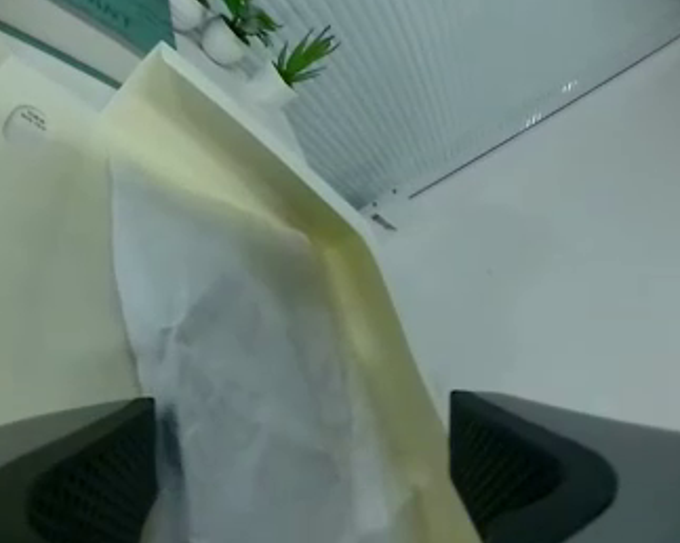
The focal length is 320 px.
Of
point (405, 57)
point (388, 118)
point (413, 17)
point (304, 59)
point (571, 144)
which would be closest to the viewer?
point (304, 59)

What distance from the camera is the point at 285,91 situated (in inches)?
14.89

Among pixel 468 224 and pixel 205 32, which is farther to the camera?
pixel 468 224

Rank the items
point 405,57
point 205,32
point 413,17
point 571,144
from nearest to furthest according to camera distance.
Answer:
point 205,32 → point 413,17 → point 405,57 → point 571,144

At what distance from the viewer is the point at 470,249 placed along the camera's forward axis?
3.275ft

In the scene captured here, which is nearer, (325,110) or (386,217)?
(325,110)

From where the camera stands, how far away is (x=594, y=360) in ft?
2.77

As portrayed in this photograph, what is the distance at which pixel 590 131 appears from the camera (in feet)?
2.83

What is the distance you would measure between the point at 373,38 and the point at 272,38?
0.18 meters

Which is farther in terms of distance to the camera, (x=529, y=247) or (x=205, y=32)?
(x=529, y=247)

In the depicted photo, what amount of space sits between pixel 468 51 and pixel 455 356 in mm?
849

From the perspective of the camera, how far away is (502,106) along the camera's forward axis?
0.76 m

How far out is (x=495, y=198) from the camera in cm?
97.6

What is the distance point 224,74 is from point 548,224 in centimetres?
101.0

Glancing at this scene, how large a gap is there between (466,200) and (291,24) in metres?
0.79

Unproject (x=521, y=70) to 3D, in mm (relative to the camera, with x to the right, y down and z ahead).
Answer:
(458, -490, 651)

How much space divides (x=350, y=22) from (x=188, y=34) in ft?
0.91

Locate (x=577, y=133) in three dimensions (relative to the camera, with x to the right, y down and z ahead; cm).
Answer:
(80.1, -44.6, 87.9)

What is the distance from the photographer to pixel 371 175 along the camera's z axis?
0.86 meters

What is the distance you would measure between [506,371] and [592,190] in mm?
651

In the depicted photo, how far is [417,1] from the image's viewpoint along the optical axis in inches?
16.76

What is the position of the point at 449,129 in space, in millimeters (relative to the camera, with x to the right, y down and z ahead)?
(297, -376, 785)

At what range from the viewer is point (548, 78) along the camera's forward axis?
0.71 meters
